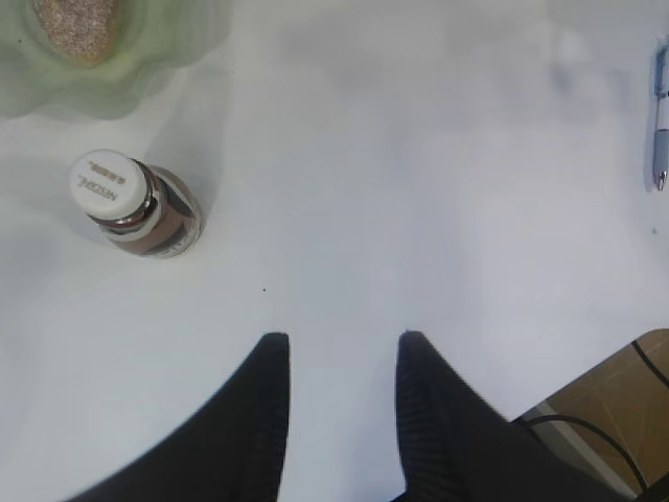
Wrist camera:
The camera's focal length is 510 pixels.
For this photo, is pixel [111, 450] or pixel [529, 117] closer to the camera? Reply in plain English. Pixel [111, 450] is the nearer one.
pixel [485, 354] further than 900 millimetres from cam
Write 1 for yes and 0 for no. 0
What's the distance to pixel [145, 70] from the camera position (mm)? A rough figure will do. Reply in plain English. The depth is 398 millimetres.
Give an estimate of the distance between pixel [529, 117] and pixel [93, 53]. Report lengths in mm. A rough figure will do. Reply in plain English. Straight line: 356 millimetres.
